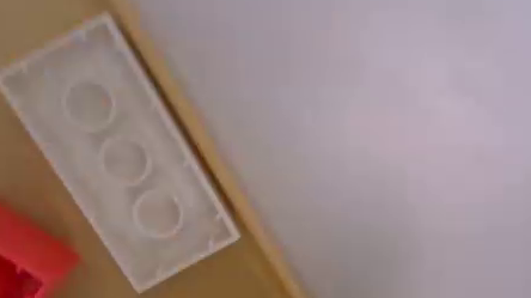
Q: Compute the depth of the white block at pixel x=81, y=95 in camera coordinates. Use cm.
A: 12 cm
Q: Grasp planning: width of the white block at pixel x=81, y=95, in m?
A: 0.03 m
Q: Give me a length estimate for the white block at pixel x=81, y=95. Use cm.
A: 6 cm
